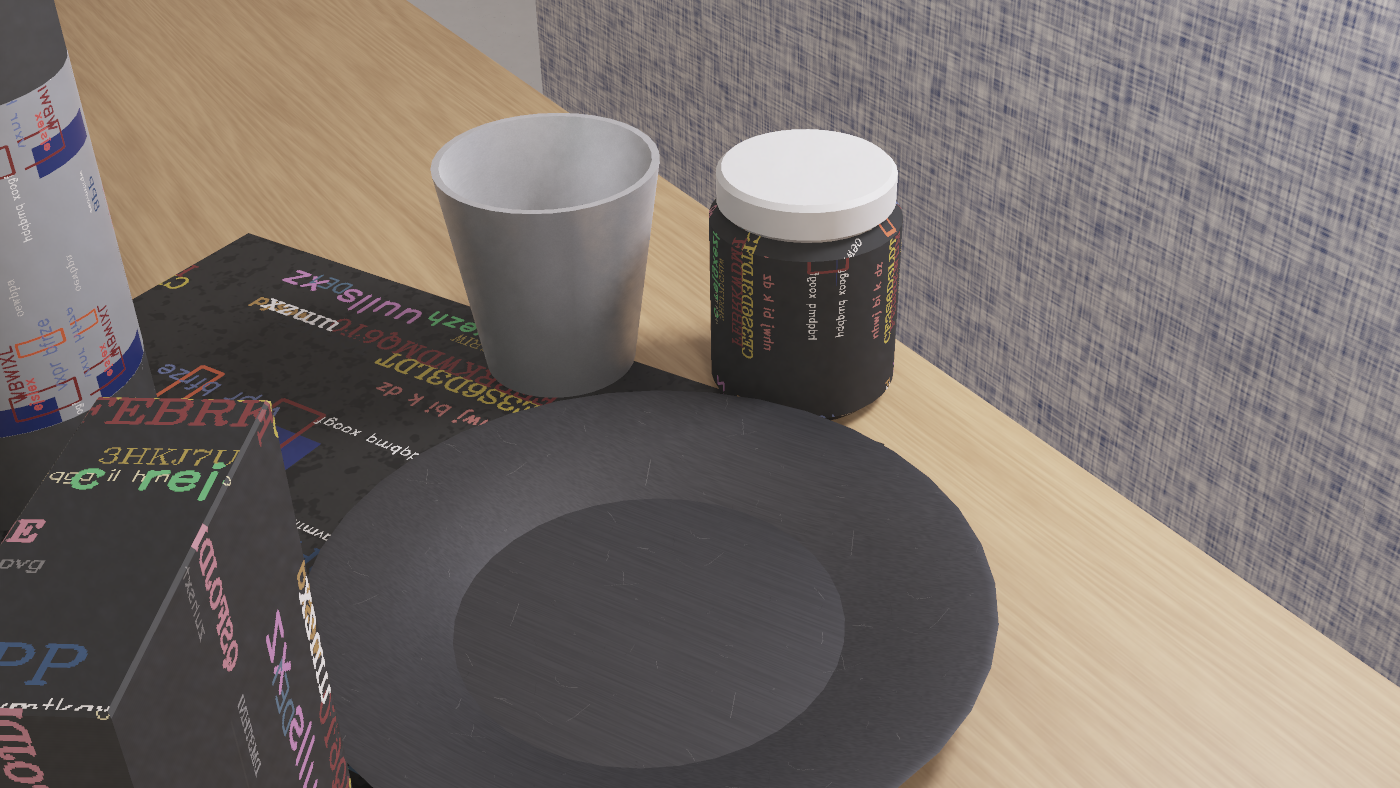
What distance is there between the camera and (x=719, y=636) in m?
0.50

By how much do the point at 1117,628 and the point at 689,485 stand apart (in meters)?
0.16

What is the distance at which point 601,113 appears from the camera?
4.707 ft

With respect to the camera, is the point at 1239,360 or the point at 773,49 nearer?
the point at 1239,360

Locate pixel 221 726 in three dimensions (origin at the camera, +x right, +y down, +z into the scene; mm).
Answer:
(-93, 65, 305)

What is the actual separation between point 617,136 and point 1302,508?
18.56 inches

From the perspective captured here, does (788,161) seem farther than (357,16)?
No

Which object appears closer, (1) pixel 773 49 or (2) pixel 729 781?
(2) pixel 729 781

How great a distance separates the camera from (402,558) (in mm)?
522

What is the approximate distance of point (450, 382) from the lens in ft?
2.07

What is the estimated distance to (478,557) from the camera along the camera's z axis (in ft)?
1.75

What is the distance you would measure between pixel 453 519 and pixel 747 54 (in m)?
0.73

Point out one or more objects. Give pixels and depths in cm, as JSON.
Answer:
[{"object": "jar", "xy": [805, 271], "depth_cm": 55.8}]

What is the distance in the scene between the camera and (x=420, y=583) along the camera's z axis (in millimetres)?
516

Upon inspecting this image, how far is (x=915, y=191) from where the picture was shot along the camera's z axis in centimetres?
107.2

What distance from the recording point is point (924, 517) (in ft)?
1.73

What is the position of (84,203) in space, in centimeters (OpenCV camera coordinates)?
(-20.7, -6.4, 52.5)

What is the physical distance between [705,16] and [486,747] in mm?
871
